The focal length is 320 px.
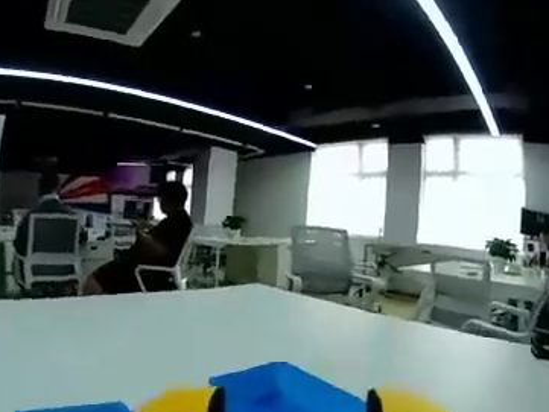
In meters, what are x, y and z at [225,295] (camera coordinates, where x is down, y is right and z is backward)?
(0.283, -0.157, -0.984)

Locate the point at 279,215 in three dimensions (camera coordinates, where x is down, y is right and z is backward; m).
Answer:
(0.170, 0.085, -5.938)

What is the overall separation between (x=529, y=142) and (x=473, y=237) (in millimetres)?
1685

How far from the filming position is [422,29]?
2236mm

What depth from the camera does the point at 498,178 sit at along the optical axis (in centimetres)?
374.8

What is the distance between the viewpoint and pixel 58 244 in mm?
2029

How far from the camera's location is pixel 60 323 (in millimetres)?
541

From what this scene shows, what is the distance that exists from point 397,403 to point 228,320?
27.56 inches

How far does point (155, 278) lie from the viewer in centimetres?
204.3

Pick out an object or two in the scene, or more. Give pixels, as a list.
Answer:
- white table (5,354)

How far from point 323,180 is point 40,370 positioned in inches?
215.52

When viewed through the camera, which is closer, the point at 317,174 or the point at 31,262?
the point at 31,262

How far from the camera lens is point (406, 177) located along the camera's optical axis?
4.650m

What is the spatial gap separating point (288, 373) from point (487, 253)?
3.094 meters

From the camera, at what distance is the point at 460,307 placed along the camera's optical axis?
165.4 cm

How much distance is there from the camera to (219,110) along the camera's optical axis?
4.266 meters

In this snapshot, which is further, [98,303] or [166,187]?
[166,187]

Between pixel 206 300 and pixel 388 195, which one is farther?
pixel 388 195
